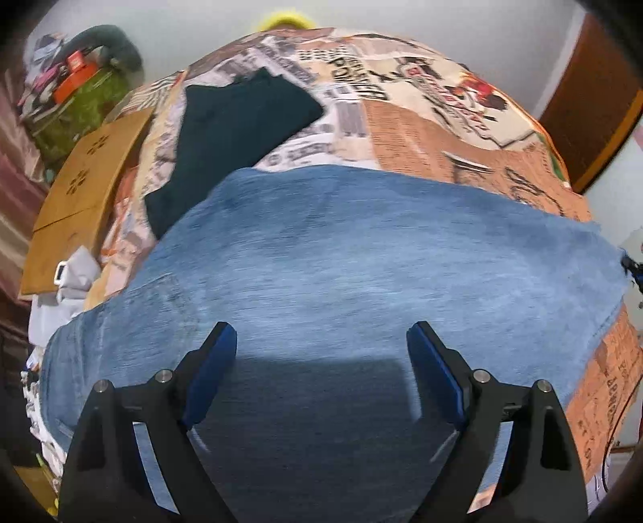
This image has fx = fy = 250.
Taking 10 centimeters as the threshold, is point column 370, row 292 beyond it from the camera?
Yes.

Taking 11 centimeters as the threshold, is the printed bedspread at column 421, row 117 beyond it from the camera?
Yes.

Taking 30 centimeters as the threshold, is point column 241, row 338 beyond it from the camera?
No.

